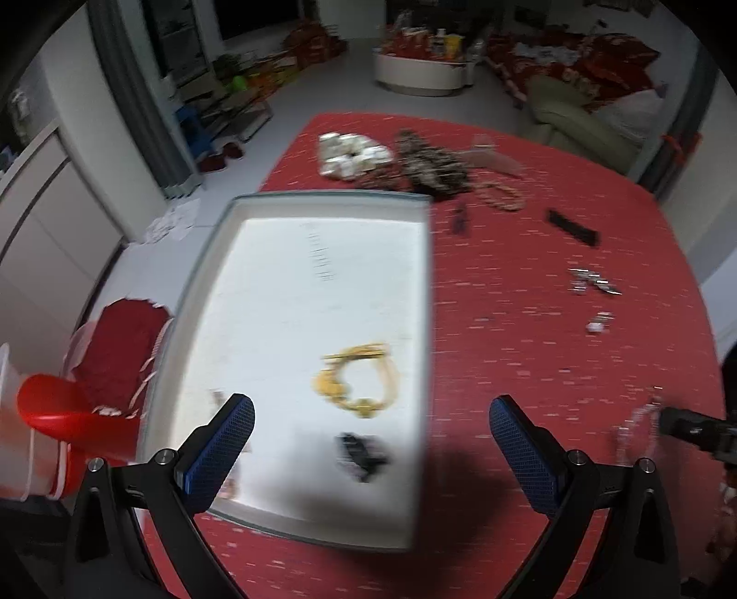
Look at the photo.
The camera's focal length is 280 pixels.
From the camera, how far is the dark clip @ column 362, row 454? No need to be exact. 17 centimetres.
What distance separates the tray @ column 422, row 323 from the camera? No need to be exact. 22 centimetres.
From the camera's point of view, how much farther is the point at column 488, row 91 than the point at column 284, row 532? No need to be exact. 179 centimetres.
